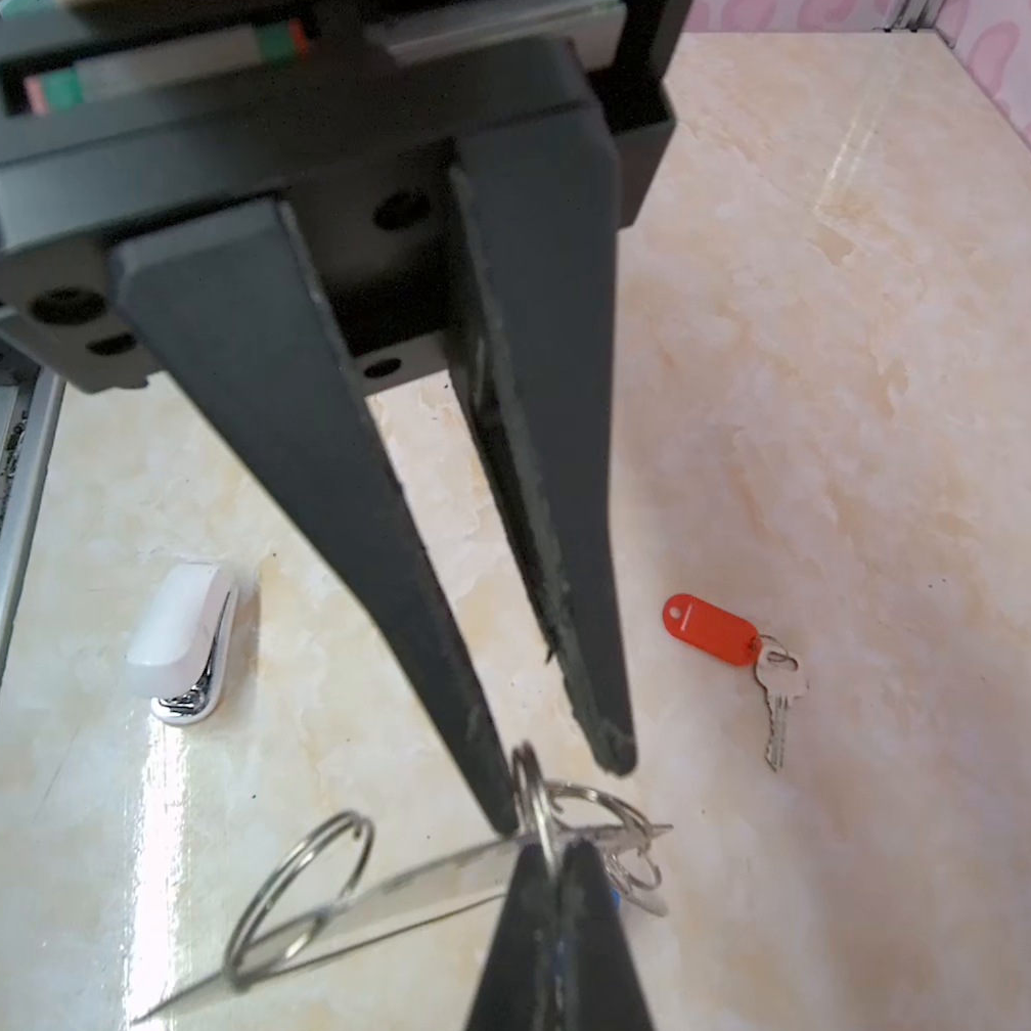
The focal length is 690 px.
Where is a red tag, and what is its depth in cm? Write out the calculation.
Pixel: (699, 622)
Edge pixels: (664, 607), (758, 651)
Size in the image = √((758 - 664)² + (651 - 607)²) = 104 px
Actual size ≈ 4.8 cm
Depth = focal length × actual size / size in the image = 690 × 4.8 / 104 = 31.8 cm
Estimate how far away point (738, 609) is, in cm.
34.2
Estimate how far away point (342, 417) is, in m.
0.080
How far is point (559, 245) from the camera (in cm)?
8.4
